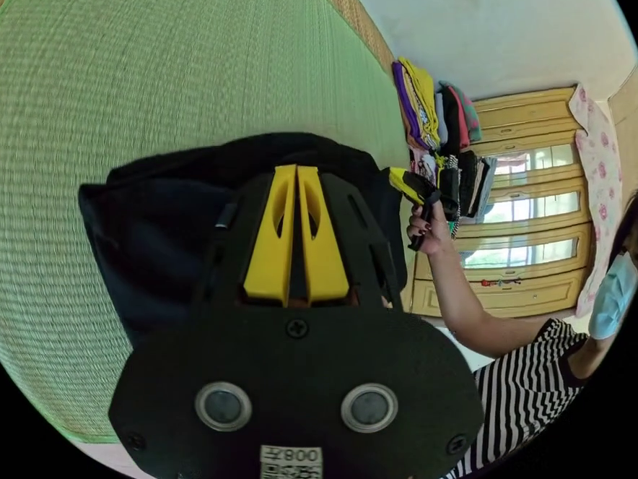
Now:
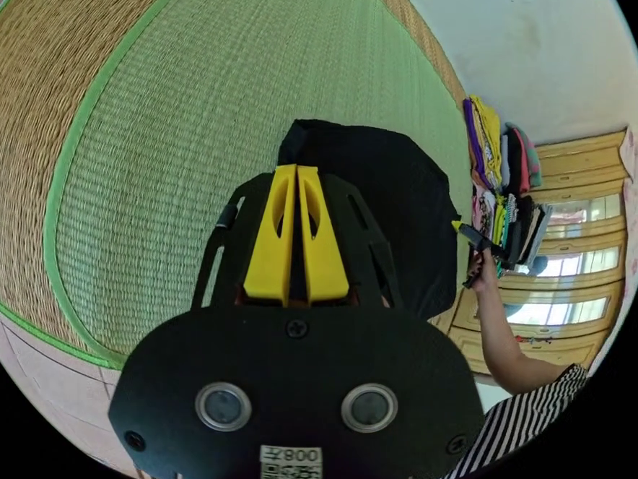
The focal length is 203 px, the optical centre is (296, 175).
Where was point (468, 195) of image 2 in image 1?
[405, 160]
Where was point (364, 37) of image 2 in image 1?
[246, 1]
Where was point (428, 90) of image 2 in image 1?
[346, 58]
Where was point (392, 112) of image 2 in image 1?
[291, 97]
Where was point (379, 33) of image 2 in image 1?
out of view
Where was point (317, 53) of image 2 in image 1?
[151, 43]
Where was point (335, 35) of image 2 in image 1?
[190, 8]
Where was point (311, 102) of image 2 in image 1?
[136, 128]
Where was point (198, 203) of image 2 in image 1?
[43, 317]
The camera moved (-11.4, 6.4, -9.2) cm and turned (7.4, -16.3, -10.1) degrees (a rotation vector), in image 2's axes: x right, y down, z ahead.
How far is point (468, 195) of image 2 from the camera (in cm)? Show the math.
Match in image 1: (405, 160)
Lens distortion: too large to triangulate
Depth ≈ 82.1 cm
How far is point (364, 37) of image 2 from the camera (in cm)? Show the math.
Match in image 1: (246, 1)
Lens distortion: too large to triangulate
Depth ≈ 39.4 cm
